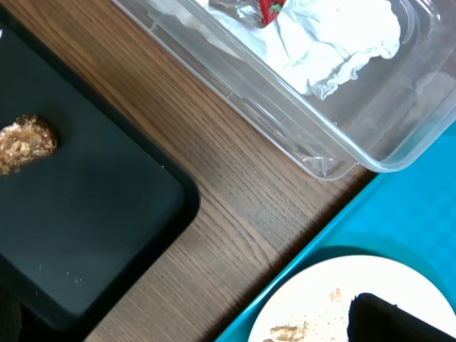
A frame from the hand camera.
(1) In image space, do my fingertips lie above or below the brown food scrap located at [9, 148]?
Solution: below
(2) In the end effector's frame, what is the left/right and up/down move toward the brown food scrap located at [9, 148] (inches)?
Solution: left 5.5 inches, down 0.8 inches
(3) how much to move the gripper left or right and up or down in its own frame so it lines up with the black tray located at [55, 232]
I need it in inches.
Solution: left 4.4 inches, down 3.7 inches
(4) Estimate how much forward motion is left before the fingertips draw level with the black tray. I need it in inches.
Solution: 7.0 inches
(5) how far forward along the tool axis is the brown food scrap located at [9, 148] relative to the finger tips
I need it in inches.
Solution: 7.3 inches
